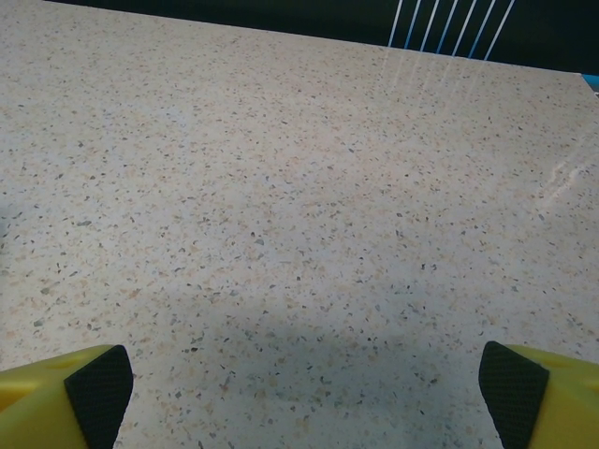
What's the camera depth reading for the point at column 34, row 221?
=> Roughly 20.8cm.
Say whether the point at column 535, row 126 sits closer to the lens than the point at column 132, row 199 does.
=> Nope.
Report the depth value at the point at column 577, row 417.
=> Roughly 6.3cm.
At what distance from the camera does the point at column 528, row 169 appear?
=> Roughly 27.8cm.
What's the depth to the point at column 450, row 15?
=> Roughly 38.3cm.
How far is the point at column 370, row 359 from me, looking through this camera?
=> Roughly 17.5cm.
How distant is the point at column 528, row 169 from the point at column 535, row 126?
=> Roughly 6.6cm.
